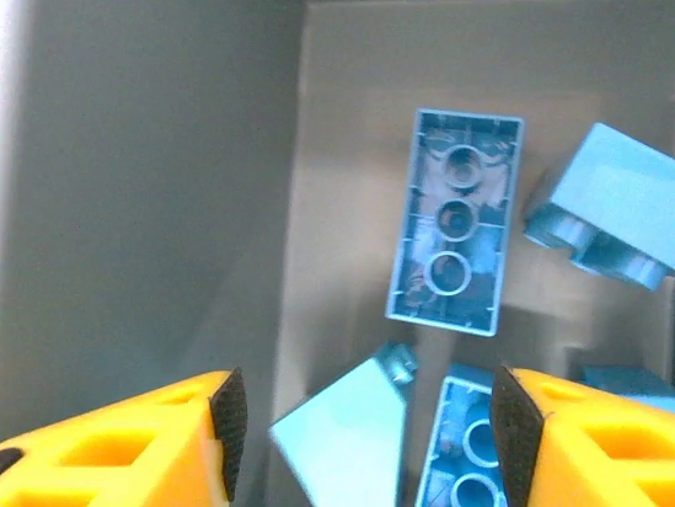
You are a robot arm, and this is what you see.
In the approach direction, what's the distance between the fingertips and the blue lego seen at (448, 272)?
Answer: 60 mm
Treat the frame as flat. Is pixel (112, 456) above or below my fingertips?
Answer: Below
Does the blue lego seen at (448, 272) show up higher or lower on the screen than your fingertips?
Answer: Higher
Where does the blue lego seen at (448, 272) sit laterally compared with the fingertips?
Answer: Right by 26 mm
